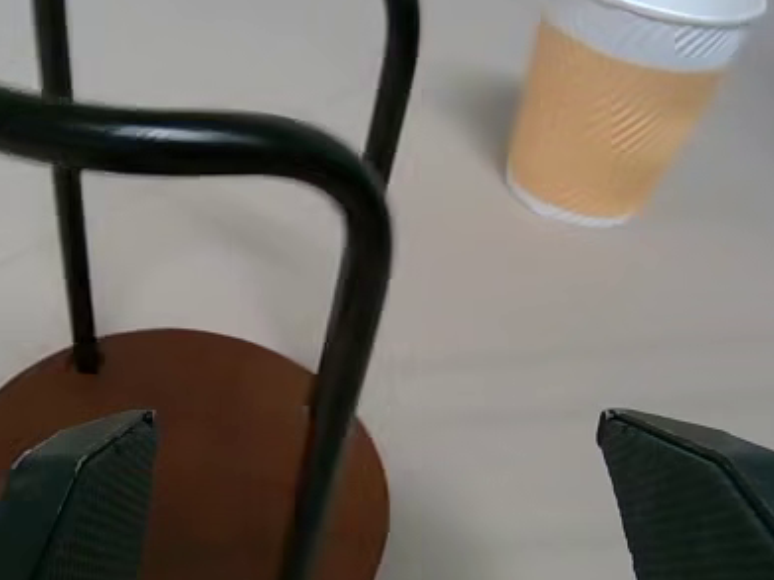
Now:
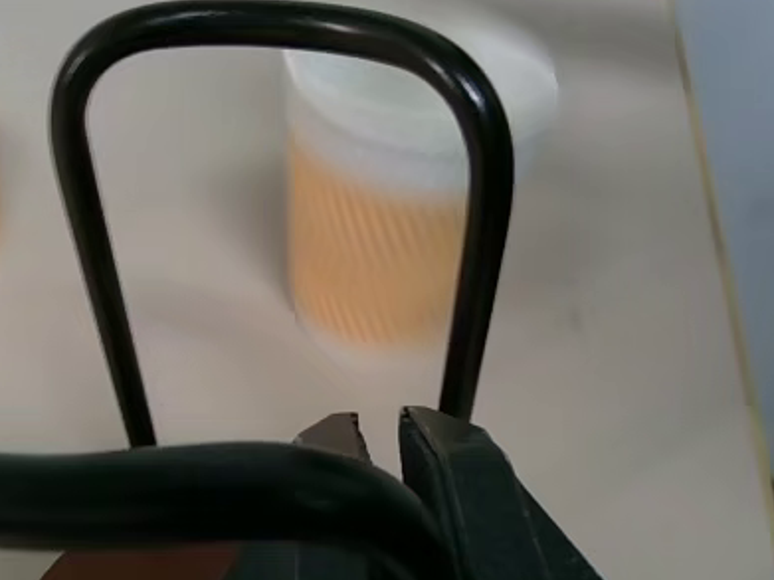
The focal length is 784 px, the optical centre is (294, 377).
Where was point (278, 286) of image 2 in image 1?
out of view
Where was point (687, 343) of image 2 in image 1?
out of view
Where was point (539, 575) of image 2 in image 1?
on the gripper
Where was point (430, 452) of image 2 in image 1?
on the gripper
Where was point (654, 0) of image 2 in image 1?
out of view
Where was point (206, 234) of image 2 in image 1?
out of view
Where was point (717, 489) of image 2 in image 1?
out of view
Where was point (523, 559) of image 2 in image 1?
on the gripper
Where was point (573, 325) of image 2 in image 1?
out of view
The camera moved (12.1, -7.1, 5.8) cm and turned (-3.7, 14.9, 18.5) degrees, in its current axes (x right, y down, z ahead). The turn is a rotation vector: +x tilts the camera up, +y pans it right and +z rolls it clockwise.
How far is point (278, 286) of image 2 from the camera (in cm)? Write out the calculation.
In image 1: out of view, so can't triangulate
Depth ≈ 26.6 cm
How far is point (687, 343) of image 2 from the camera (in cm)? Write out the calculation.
In image 1: out of view, so can't triangulate
Depth ≈ 26.3 cm
